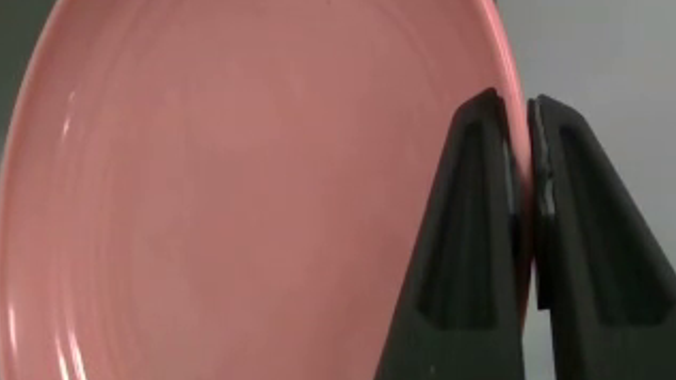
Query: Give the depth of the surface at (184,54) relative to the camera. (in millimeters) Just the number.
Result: 190
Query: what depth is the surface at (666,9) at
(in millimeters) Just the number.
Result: 224
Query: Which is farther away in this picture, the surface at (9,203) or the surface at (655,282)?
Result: surface at (9,203)
